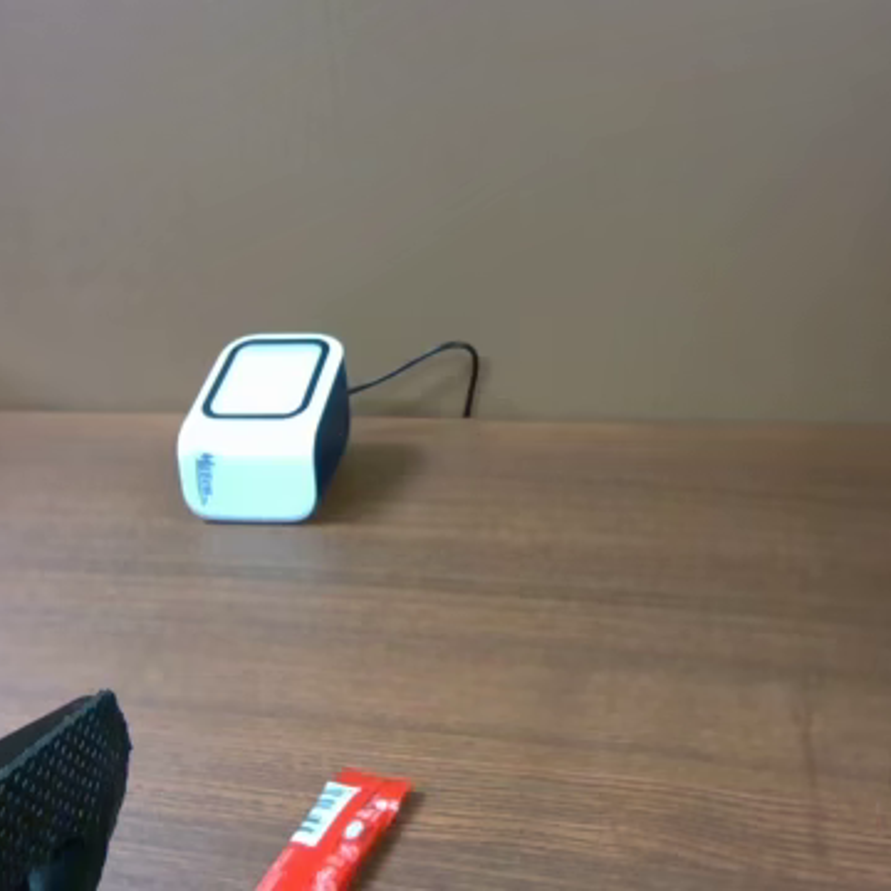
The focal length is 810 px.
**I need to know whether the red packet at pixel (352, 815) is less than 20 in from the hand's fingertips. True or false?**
true

